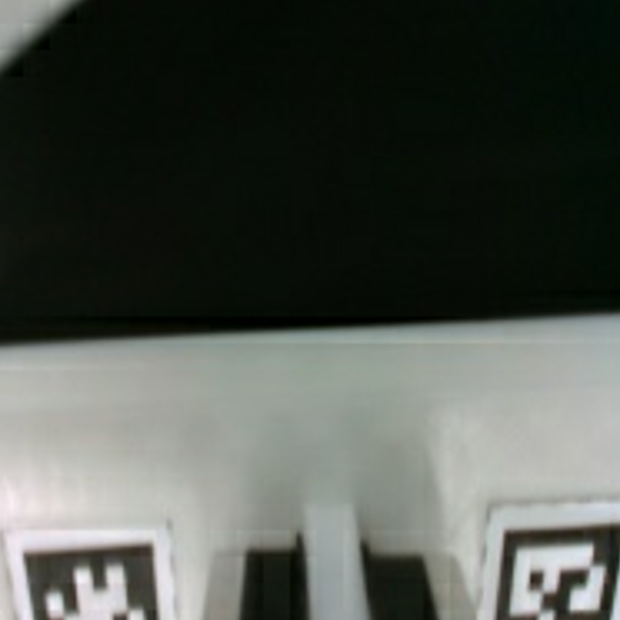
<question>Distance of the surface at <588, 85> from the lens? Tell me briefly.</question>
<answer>3.2 inches.</answer>
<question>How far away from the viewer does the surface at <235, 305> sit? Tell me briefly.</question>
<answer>Maybe 3.3 inches.</answer>
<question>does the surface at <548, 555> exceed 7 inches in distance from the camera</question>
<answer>No</answer>
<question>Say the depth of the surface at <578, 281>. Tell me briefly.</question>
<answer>The camera is 3.5 inches from the surface at <578, 281>.</answer>
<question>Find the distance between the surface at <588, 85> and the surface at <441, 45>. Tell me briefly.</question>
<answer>That's roughly 0.9 inches.</answer>
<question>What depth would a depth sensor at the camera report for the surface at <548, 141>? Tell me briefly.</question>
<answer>3.3 inches.</answer>
